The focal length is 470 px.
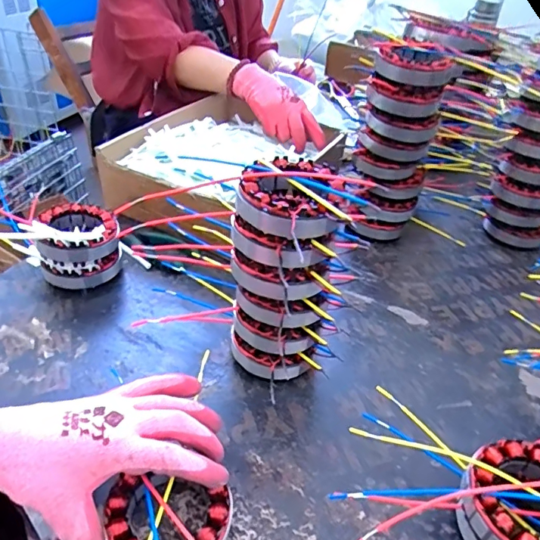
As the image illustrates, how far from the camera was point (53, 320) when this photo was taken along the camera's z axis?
0.492 meters

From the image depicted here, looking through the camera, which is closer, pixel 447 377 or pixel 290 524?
pixel 290 524

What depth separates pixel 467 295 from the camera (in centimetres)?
59.6

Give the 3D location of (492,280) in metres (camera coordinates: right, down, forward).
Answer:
(0.296, 0.015, 0.623)

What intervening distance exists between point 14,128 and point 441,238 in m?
1.304

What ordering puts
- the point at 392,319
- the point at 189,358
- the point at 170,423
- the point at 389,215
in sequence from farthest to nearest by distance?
the point at 389,215, the point at 392,319, the point at 189,358, the point at 170,423

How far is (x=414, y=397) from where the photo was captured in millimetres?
460

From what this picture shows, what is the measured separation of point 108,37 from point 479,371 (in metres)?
0.929

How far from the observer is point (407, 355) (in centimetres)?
50.2

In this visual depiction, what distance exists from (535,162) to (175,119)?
0.514m

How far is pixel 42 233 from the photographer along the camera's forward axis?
477mm

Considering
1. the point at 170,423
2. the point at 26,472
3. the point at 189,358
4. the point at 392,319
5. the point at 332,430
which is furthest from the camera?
the point at 392,319

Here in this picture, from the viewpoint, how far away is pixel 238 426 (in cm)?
41.7

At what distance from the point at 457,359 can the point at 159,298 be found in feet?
1.096

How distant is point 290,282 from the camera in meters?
0.379

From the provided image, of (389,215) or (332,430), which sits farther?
(389,215)

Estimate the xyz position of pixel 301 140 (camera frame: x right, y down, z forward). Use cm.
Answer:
(4.9, -20.2, 73.1)

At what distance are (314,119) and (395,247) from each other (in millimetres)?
235

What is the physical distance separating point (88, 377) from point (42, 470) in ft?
0.518

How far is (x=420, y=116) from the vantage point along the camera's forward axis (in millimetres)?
548

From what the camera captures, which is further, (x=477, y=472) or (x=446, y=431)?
(x=446, y=431)

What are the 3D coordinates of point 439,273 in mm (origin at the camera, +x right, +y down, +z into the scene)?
(228, 5, 629)

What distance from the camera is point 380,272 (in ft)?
2.016
